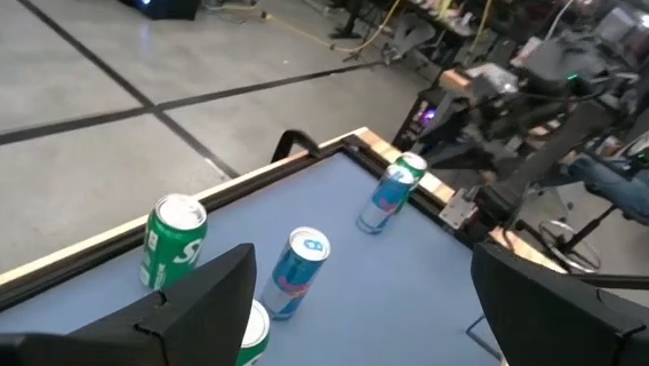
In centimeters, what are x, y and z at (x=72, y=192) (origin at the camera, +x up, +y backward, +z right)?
(-3.9, -145.9, -99.2)

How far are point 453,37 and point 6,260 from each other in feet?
12.154

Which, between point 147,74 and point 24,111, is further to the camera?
point 147,74

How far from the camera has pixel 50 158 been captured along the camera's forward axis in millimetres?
1539

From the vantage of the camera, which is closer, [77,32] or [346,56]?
[77,32]

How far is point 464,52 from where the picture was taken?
358.9 cm

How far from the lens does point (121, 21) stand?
8.638 feet

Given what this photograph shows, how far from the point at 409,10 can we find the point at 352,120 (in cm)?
163.8

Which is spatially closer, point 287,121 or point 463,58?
point 287,121

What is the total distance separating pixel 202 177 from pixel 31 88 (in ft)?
3.057

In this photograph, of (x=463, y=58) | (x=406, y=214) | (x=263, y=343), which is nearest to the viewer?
(x=263, y=343)

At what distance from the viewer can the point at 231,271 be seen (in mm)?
86

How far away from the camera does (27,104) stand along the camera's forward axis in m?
1.715

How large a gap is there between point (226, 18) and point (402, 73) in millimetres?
1957

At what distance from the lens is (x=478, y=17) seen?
3.624m

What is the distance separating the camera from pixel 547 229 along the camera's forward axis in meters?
2.510

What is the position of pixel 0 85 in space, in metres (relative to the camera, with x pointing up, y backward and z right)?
(0.453, -1.740, -1.504)

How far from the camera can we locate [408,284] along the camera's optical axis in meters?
0.647

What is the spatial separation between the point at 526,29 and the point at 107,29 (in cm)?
373.8

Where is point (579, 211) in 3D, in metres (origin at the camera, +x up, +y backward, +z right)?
(-0.228, -2.939, 2.077)

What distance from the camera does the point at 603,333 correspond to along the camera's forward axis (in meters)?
0.059

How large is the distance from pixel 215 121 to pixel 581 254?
98.28 inches

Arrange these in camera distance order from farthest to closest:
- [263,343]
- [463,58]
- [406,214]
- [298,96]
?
[463,58] > [298,96] > [406,214] > [263,343]
